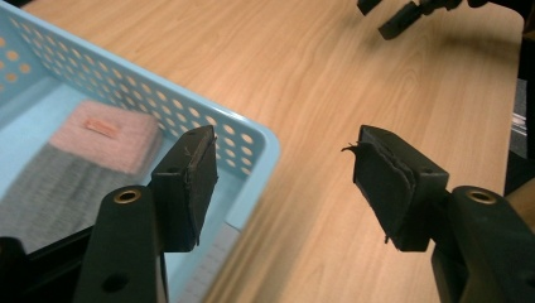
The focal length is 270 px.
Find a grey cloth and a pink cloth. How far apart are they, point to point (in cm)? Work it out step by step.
Grey cloth: pixel (62, 186), depth ≈ 20.5 cm
Pink cloth: pixel (110, 135), depth ≈ 22.1 cm
Offset across the image ≈ 4.8 cm
Depth offset = 22.1 − 20.5 = 1.6 cm
Distance = √(offset across the image² + depth offset²) = √(4.8² + 1.6²) = 5.1 cm
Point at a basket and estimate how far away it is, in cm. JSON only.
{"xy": [59, 72], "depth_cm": 27.7}
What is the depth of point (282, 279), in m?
0.21
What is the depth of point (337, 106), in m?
0.30
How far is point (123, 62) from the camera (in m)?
0.20
